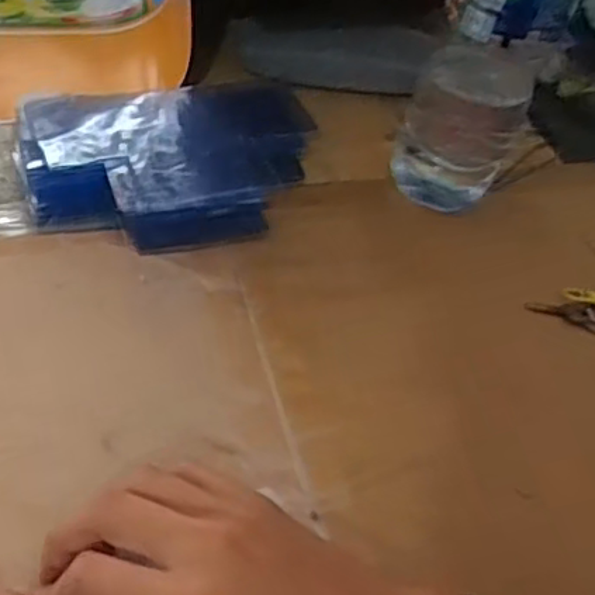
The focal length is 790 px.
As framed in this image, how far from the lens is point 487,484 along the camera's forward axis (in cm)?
39.2

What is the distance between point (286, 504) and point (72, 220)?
0.670 feet

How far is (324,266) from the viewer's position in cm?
47.2

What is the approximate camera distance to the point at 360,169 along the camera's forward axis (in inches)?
21.67

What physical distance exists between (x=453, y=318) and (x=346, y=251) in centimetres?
7.4

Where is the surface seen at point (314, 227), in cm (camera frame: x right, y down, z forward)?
(1.0, -4.4, 49.5)

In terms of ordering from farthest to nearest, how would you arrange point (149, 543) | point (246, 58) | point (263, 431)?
point (246, 58) > point (263, 431) > point (149, 543)

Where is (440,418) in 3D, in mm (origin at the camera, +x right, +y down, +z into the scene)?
(69, 60, 408)

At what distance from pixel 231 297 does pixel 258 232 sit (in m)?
0.055

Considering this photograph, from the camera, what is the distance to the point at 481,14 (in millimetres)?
425

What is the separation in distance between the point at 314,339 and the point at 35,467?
0.157 m

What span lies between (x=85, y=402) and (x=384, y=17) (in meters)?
0.361

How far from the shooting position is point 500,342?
450 mm

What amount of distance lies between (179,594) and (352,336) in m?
0.197

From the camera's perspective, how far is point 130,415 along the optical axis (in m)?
0.373

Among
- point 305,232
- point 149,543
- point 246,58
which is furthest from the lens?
point 246,58

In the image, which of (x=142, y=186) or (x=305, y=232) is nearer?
(x=142, y=186)

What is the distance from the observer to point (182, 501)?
0.295 metres

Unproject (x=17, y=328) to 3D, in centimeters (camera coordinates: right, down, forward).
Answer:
(-14.4, 1.6, 39.3)

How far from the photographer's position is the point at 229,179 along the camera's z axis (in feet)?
1.459

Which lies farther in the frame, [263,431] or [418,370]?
[418,370]

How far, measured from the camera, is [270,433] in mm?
381

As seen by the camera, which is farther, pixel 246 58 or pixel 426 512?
pixel 246 58
